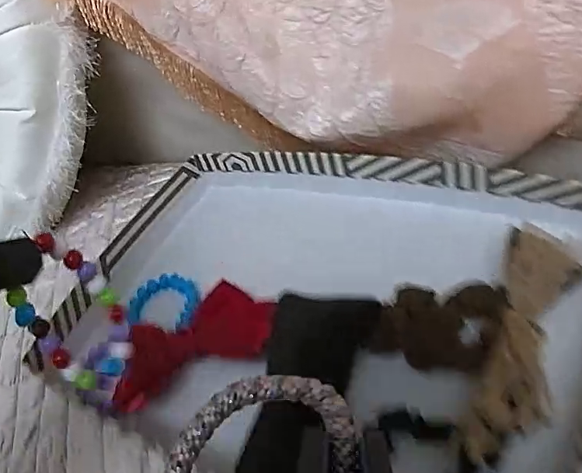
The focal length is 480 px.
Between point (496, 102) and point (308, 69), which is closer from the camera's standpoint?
point (496, 102)

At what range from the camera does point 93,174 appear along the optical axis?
59.3 centimetres

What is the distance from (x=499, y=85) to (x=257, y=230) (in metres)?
0.199

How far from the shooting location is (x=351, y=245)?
12.27 inches

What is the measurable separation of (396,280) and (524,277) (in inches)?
3.27

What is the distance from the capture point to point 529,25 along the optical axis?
0.761 feet

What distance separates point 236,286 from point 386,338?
103mm

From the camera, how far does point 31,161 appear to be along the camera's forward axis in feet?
1.413

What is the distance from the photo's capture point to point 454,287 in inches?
10.22

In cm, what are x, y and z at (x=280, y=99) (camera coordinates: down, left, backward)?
(-10.0, 0.9, -33.6)

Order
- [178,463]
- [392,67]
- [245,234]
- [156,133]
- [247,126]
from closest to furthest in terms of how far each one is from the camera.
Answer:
[178,463] < [392,67] < [245,234] < [247,126] < [156,133]

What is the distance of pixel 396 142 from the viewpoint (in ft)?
1.059

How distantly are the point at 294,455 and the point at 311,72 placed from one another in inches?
10.31

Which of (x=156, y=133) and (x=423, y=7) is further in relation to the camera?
(x=156, y=133)

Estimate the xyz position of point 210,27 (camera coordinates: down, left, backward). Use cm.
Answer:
(-15.3, 6.0, -32.0)

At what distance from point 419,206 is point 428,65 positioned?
0.098 meters

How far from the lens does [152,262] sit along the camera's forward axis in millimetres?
373

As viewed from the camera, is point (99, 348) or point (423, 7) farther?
point (99, 348)

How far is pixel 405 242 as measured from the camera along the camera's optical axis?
0.299 meters

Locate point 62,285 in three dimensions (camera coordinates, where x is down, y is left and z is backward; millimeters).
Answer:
(38, 216, -411)

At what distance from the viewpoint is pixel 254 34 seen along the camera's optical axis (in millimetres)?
333

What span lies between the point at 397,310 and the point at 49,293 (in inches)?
13.12

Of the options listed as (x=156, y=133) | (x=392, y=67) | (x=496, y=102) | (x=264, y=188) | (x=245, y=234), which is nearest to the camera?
(x=496, y=102)
